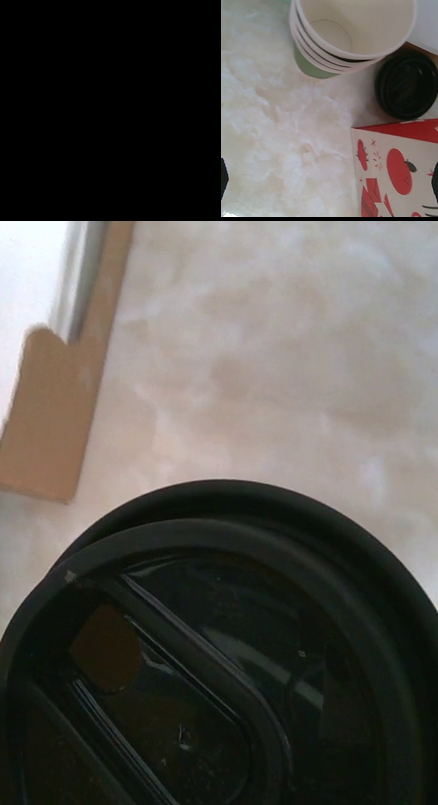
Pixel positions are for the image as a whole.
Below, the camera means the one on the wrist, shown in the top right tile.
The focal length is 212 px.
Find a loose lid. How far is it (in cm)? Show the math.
Position in the image: (407, 84)
Endpoints: (383, 110), (431, 61)
Size in pixels = sqrt((431 - 383)**2 + (110 - 61)**2) = 69 px
Actual size ~ 9.3 cm
Distance from the camera = focal length * actual size / size in pixels = 212 * 9.3 / 69 = 28.6 cm
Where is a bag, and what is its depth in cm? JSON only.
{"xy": [402, 172], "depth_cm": 17.9}
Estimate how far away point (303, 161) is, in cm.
27.4
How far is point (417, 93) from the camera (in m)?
0.299
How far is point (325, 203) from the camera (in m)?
0.274
